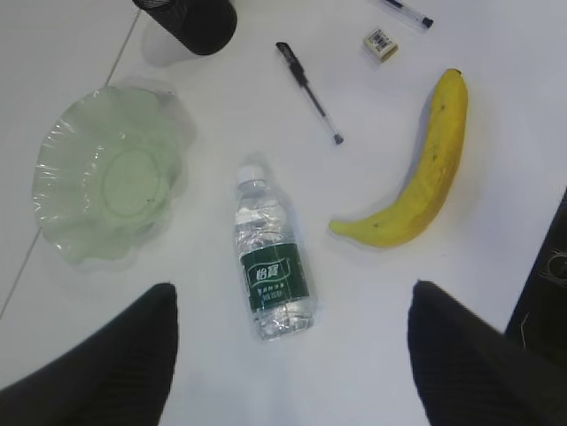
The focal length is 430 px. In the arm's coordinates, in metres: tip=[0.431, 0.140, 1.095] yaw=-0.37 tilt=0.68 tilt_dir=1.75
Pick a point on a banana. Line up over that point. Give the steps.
Banana: pixel (392, 226)
Spot straight below the gripper: (421, 298)
Error right in the image ≈ -0.018 m
Error up in the image ≈ 0.065 m
Image right, in the arm's axes = (cos(yaw), sin(yaw)) = (cos(-0.37), sin(-0.37)) = (0.932, -0.362)
Image up, in the arm's axes = (-sin(yaw), cos(yaw)) = (0.362, 0.932)
Move = error right × image right + error up × image up = -0.018 × (0.932, -0.362) + 0.065 × (0.362, 0.932) = (0.007, 0.067) m
New position = tip + move = (0.431, 0.140) + (0.007, 0.067) = (0.438, 0.207) m
Length of the move = √(0.007² + 0.067²) = 0.067 m
Lined up before the move (within 0.02 m)? 0.067 ≥ 0.02, so no
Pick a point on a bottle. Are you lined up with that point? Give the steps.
Bottle: pixel (267, 248)
Spot straight below the gripper: (421, 298)
Error right in the image ≈ -0.136 m
Error up in the image ≈ 0.046 m
Image right, in the arm's axes = (cos(yaw), sin(yaw)) = (cos(-0.37), sin(-0.37)) = (0.932, -0.362)
Image up, in the arm's axes = (-sin(yaw), cos(yaw)) = (0.362, 0.932)
Move = error right × image right + error up × image up = -0.136 × (0.932, -0.362) + 0.046 × (0.362, 0.932) = (-0.110, 0.092) m
New position = tip + move = (0.431, 0.140) + (-0.110, 0.092) = (0.321, 0.232) m
Length of the move = √((-0.110)² + 0.092²) = 0.143 m
Lined up (within 0.02 m)? 0.143 ≥ 0.02, so no
